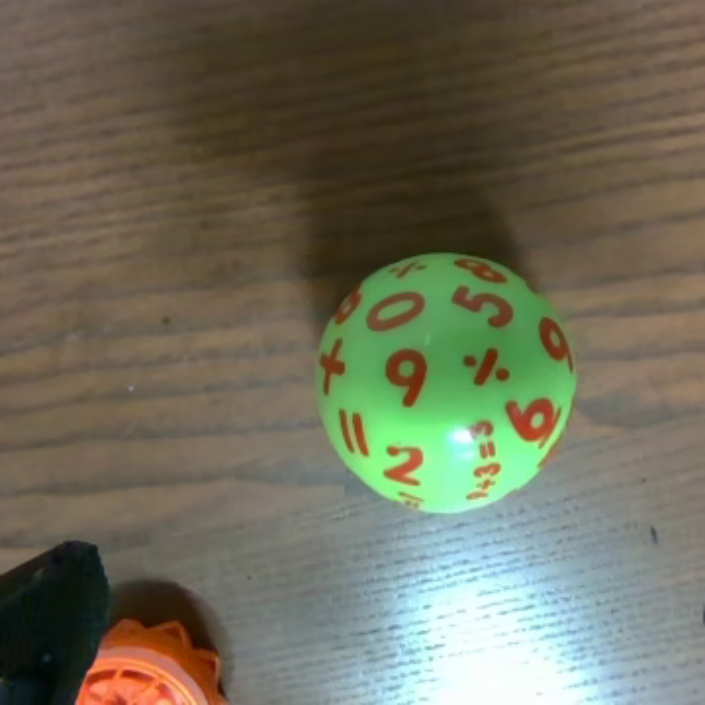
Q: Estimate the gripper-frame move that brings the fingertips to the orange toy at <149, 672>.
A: 2.8 inches to the left, then 3.6 inches down, then 2.1 inches forward
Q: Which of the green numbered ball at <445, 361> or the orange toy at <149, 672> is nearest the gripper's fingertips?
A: green numbered ball
